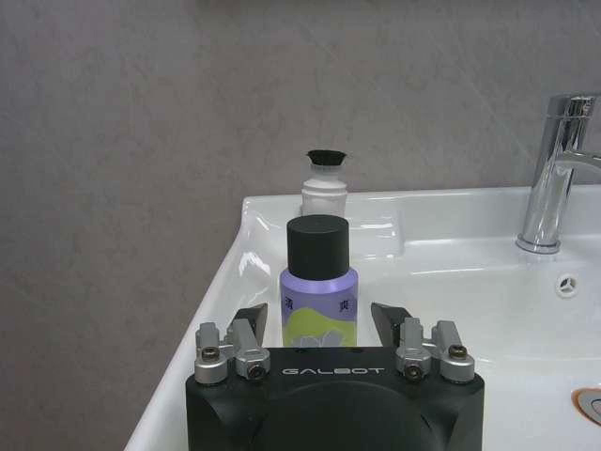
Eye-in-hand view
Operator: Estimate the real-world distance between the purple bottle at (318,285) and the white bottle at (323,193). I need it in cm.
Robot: 12.7 cm
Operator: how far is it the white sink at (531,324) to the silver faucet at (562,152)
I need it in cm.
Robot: 20.7 cm
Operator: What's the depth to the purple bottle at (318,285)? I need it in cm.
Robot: 19.0 cm
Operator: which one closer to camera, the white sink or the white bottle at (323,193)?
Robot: the white bottle
